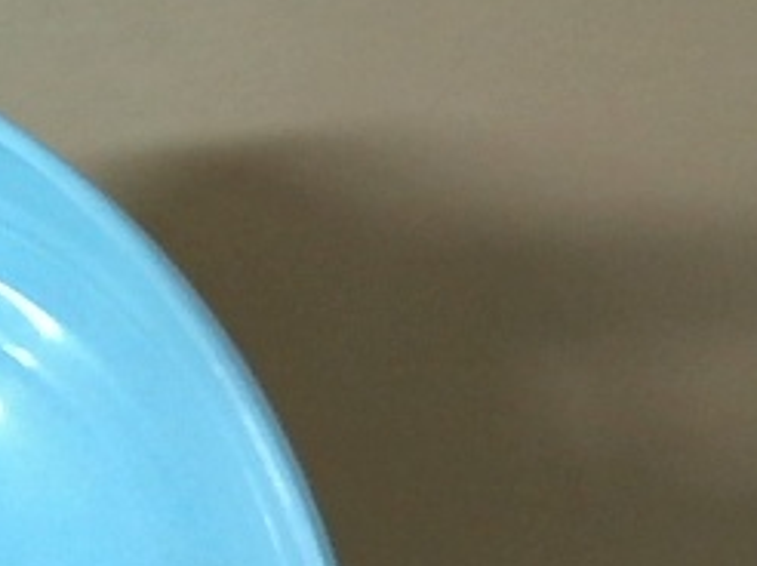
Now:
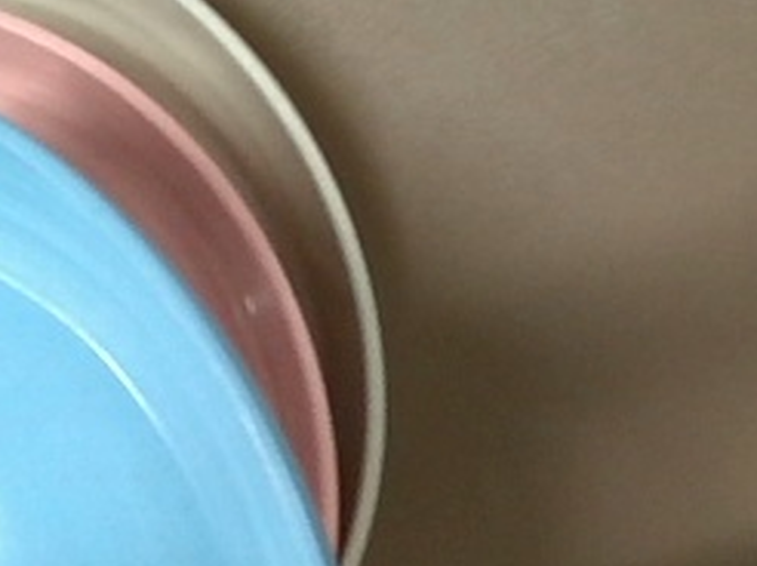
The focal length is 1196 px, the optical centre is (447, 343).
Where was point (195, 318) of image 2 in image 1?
moved
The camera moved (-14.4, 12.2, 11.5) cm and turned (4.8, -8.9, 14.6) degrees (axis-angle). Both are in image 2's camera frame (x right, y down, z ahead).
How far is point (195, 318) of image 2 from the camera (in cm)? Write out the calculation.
Match in image 1: it moved, so can't triangulate
Depth by eye ≈ 14.3 cm
